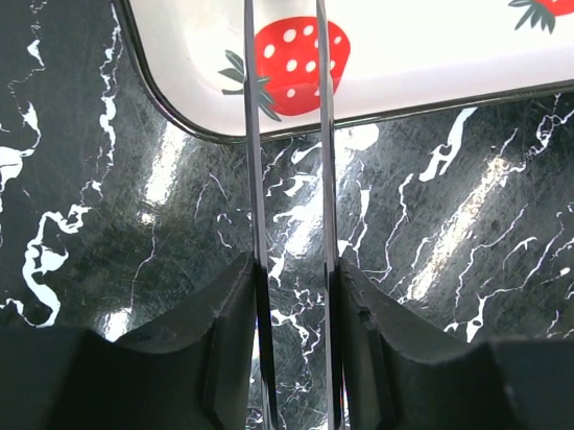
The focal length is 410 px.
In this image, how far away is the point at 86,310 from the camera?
0.870ft

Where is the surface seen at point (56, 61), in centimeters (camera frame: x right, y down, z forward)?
(-11.2, -7.5, 20.1)

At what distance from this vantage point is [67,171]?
0.23m

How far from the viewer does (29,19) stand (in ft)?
0.63

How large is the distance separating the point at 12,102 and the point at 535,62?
0.857 feet

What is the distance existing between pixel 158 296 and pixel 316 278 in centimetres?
10.1

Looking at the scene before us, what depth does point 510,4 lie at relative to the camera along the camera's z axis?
0.611 feet

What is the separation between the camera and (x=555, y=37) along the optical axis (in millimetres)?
189

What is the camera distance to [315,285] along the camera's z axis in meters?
0.26

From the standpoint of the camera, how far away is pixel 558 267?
255 millimetres

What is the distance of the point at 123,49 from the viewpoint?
7.82 inches

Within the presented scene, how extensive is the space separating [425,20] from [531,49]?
0.179 feet

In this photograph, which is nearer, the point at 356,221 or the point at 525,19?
the point at 525,19

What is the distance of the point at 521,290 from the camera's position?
26.3 cm

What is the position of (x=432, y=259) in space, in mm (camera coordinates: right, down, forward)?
(91, 28, 252)

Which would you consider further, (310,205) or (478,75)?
(310,205)

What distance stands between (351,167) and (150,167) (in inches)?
4.32

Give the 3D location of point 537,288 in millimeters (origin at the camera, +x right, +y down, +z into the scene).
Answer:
(167, 49, 262)

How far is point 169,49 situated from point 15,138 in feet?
0.33

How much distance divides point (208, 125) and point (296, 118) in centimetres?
4.3

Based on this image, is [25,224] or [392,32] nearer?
[392,32]
